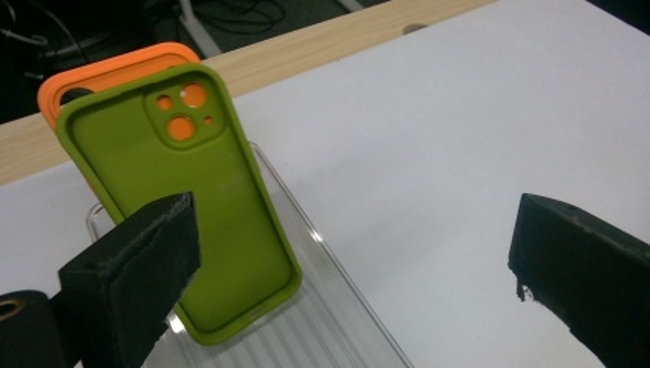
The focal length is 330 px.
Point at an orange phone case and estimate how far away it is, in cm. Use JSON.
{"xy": [115, 69], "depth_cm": 16.7}
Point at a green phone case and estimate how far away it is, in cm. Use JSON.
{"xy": [226, 213], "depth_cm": 19.4}
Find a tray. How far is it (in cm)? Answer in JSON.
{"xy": [338, 322], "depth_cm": 22.3}
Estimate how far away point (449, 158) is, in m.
0.304
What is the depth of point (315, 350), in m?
0.213
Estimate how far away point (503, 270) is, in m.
0.250
